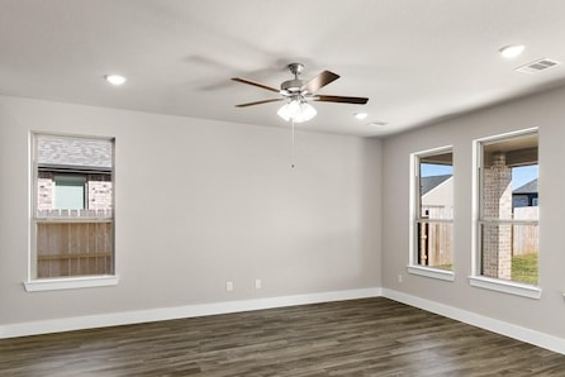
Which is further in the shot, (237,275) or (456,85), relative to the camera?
(237,275)

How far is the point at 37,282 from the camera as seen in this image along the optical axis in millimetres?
4932

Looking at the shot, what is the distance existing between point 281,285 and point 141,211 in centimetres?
221

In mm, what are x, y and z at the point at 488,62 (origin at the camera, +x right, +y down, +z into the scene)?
(1741, -1064, 3352)

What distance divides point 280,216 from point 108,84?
2.85 meters

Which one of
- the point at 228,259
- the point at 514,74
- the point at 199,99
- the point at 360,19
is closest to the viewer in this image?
the point at 360,19

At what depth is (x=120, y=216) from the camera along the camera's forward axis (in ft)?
17.5

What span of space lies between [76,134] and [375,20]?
3.96m

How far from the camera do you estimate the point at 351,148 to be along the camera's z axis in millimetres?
6649

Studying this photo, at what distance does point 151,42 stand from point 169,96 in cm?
147

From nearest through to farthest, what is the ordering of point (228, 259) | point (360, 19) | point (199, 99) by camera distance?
point (360, 19) → point (199, 99) → point (228, 259)

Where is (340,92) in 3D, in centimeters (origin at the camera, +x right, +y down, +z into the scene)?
(62, -101, 436)

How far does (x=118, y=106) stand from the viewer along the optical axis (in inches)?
207

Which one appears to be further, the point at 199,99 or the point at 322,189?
the point at 322,189

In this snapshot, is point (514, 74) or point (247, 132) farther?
point (247, 132)

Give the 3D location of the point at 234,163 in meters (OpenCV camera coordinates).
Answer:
(-0.64, -0.34, 5.90)

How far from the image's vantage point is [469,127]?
5037 mm

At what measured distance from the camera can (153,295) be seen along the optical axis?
5.42 m

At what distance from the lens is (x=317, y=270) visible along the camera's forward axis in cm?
632

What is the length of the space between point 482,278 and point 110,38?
4.52 meters

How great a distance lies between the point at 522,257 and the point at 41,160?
570cm

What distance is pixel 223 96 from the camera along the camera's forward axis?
4647mm

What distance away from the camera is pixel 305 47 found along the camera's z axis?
10.5ft
